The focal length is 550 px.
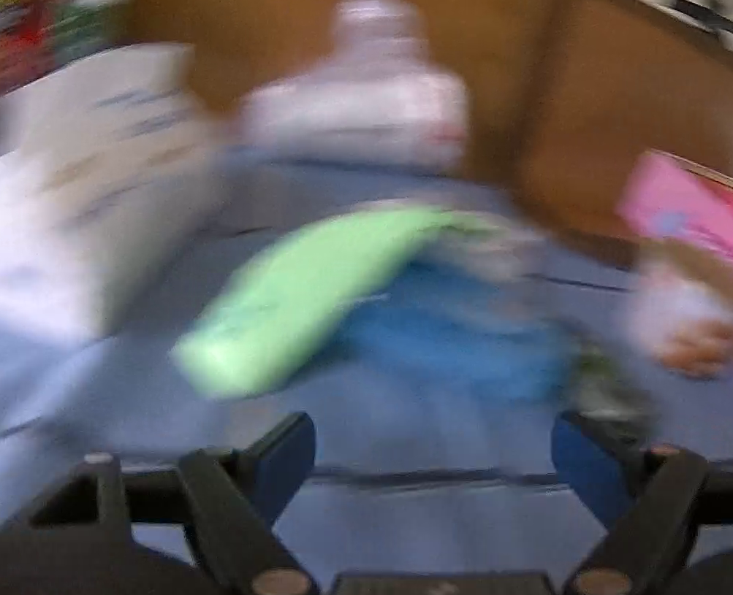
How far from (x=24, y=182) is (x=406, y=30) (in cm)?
32.5

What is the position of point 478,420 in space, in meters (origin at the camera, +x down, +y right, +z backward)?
(0.051, 0.046, -0.218)

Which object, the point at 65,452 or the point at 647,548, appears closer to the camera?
the point at 647,548

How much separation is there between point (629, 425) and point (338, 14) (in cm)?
41.8

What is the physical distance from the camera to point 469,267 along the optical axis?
0.23 metres

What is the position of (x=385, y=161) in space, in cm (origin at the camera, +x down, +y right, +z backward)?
(-10.9, 1.4, -42.9)

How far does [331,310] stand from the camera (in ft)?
0.70

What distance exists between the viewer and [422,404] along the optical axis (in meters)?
0.22

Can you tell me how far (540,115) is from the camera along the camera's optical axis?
0.48 metres

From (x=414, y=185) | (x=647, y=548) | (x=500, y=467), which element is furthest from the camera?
(x=414, y=185)

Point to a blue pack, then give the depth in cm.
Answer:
(458, 342), 22.5 cm

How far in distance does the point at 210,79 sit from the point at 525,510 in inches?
17.58

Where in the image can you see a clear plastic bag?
(371, 93)

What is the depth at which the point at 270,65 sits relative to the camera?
1.533ft

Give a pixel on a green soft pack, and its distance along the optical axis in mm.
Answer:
(298, 297), 211 mm

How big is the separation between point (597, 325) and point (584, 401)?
90mm

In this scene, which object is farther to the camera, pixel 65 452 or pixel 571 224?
pixel 571 224

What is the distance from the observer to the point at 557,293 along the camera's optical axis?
12.92 inches

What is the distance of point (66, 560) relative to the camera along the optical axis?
6.2 cm

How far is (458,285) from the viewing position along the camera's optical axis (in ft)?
0.76
